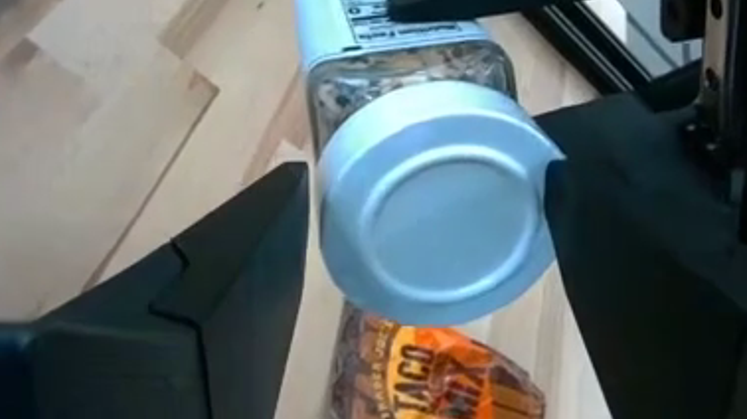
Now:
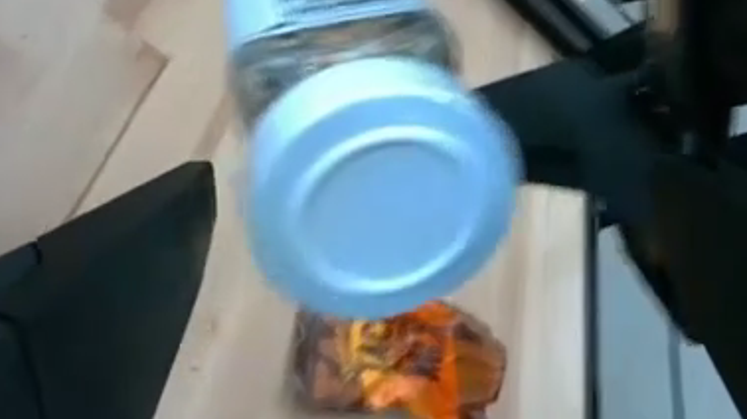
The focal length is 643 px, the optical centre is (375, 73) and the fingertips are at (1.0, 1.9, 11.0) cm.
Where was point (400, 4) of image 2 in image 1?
[460, 34]
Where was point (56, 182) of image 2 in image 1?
[111, 204]
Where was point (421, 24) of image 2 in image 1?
[481, 52]
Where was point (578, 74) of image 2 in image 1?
[627, 108]
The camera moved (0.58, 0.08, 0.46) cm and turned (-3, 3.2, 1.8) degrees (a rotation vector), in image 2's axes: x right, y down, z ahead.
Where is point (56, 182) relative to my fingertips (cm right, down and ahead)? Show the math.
Same point in image 1: (111, 204)
Lens distortion: small, but the shift is too small to rely on once the turn is undone
Depth ≈ 27.1 cm
Right of the camera ≈ -13.6 cm
Down from the camera ≈ 4.7 cm
From the fingertips = (right, down, depth) - fingertips = (-13.6, 4.7, 27.1) - (1.0, 1.9, 11.0) = (-14.6, 2.8, 16.1) cm
Between the fingers? no
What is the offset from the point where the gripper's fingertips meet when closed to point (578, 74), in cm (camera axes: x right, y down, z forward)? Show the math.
Same point in image 1: (627, 108)
Lens distortion: small, but the shift is too small to rely on once the turn is undone
Depth ≈ 18.5 cm
Right of the camera = (x - centre x) × depth / focal length = (578 - 375) × 18.5 / 643 = 5.8 cm
Down from the camera = (y - centre y) × depth / focal length = (74 - 73) × 18.5 / 643 = 0.0 cm
From the fingertips = (right, down, depth) - fingertips = (5.8, 0.0, 18.5) - (1.0, 1.9, 11.0) = (4.8, -1.9, 7.5) cm
Between the fingers? no
